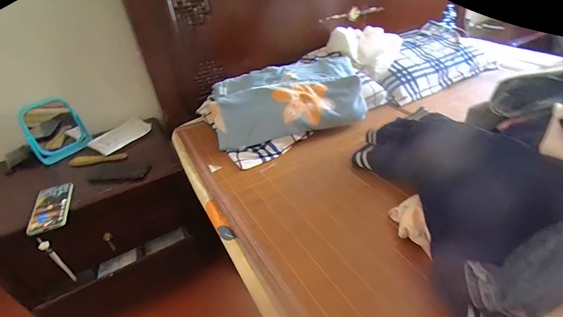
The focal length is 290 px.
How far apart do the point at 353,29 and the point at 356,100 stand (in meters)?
0.426

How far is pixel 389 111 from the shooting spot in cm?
104.5

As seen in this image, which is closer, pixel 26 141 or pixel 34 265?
pixel 34 265

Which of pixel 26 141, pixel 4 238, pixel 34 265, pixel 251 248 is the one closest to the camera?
pixel 251 248

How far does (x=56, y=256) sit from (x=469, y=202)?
105.3 centimetres

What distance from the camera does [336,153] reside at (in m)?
0.838

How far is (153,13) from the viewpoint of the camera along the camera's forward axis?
89.7 centimetres

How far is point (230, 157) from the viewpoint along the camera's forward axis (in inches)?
33.90

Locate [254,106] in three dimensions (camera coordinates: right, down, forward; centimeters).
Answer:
(-8.3, -16.0, 89.1)

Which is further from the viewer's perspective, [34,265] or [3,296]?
[3,296]

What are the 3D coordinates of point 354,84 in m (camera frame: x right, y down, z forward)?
(0.227, -0.232, 0.902)

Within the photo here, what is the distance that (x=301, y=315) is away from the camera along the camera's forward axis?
0.499 metres

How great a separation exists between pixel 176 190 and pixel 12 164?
519mm

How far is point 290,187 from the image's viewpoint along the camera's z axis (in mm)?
746

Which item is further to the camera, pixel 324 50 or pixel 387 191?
pixel 324 50

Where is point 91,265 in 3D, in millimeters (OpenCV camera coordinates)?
(-567, 320, 866)

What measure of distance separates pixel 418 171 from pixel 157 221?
776 millimetres

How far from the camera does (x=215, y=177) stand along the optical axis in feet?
2.620

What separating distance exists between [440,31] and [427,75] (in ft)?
1.293

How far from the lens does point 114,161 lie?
36.28 inches

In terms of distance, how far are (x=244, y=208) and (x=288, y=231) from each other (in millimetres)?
134

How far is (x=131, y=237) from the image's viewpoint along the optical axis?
886mm

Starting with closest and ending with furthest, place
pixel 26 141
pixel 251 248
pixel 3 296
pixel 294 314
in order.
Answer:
1. pixel 294 314
2. pixel 251 248
3. pixel 26 141
4. pixel 3 296
